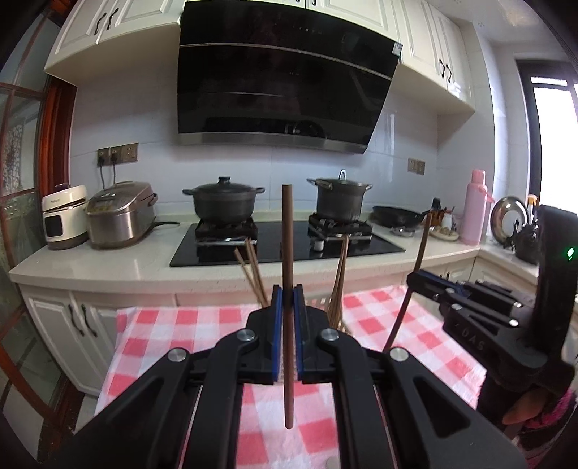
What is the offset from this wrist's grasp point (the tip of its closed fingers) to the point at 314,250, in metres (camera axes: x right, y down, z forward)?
(0.084, 0.008, 0.579)

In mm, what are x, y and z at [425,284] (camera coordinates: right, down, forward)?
(120, 41, 166)

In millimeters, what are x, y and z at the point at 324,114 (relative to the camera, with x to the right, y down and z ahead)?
(162, -542, 868)

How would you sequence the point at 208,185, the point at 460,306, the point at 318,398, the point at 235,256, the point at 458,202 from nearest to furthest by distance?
the point at 460,306
the point at 318,398
the point at 235,256
the point at 208,185
the point at 458,202

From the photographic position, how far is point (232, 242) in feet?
2.39

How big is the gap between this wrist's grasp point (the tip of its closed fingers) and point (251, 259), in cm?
24.0

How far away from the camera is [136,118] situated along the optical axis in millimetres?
786

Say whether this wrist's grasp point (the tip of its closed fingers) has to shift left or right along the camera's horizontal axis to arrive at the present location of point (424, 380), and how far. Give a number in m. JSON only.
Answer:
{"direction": "right", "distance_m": 0.040}

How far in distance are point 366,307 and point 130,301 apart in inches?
26.05

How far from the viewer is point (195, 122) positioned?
30.37 inches

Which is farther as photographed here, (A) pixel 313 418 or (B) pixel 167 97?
(B) pixel 167 97

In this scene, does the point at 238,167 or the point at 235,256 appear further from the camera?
the point at 238,167

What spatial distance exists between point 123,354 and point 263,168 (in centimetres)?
95.5

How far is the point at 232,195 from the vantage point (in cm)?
69.0

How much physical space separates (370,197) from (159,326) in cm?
122.6

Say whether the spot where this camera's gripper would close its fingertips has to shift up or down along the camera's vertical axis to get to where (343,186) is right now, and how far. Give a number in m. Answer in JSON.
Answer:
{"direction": "up", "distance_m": 0.224}

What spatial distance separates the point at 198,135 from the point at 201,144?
11.0 centimetres

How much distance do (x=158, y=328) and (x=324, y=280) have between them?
0.45 metres

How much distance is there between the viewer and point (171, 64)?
73.8 centimetres

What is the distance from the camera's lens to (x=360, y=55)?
0.66 meters

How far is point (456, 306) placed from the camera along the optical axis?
0.378 feet

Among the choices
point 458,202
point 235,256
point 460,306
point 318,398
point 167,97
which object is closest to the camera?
point 460,306

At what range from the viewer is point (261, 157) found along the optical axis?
3.371ft

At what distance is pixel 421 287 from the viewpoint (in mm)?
169

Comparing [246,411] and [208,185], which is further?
[208,185]

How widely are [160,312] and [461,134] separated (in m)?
1.83

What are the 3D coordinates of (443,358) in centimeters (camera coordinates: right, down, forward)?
(35.0, 27.4, 35.7)
